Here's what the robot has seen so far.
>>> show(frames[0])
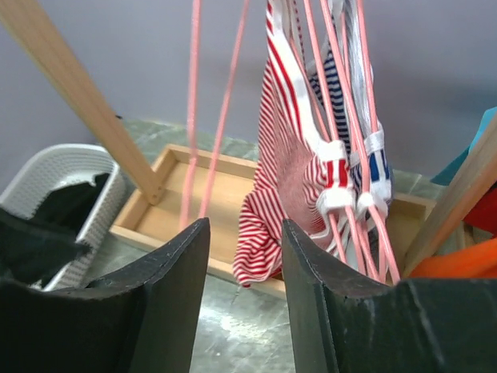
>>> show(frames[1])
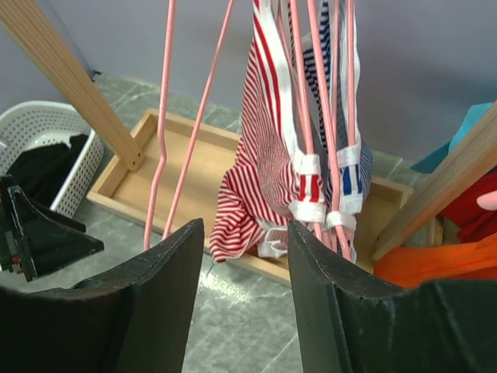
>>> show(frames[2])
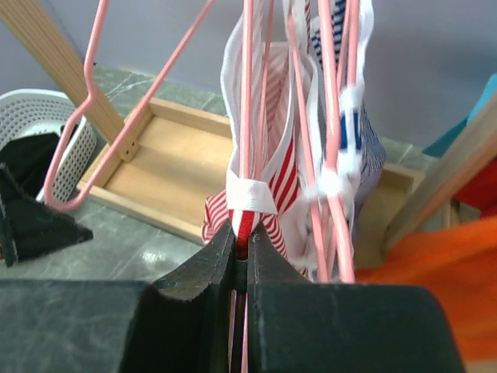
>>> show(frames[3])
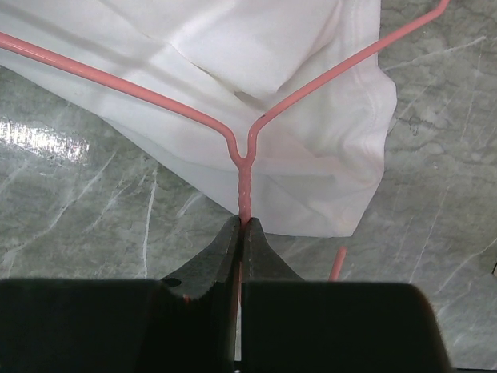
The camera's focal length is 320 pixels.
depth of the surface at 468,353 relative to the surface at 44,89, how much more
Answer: Around 15 cm.
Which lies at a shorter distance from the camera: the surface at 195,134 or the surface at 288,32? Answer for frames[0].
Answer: The surface at 288,32.
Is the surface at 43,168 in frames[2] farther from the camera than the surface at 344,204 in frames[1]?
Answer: Yes.
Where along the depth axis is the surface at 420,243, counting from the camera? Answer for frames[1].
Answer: Around 54 cm.
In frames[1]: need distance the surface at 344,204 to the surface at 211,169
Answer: Around 49 cm.
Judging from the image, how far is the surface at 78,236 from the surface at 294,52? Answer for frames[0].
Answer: Around 50 cm.
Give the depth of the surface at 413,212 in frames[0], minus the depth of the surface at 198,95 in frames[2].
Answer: -15 cm.
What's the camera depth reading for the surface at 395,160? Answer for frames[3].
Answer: Around 21 cm.
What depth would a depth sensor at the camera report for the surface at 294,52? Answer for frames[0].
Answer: Around 33 cm.
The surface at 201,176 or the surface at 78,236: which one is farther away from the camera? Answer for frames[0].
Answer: The surface at 201,176.
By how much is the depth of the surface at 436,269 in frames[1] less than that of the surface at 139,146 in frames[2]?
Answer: 41 cm.
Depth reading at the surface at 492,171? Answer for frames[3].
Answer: Around 24 cm.
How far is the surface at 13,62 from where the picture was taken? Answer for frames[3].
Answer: Around 14 cm.
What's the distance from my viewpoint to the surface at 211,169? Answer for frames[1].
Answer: Around 67 cm.
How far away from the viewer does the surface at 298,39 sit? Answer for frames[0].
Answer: Around 36 cm.
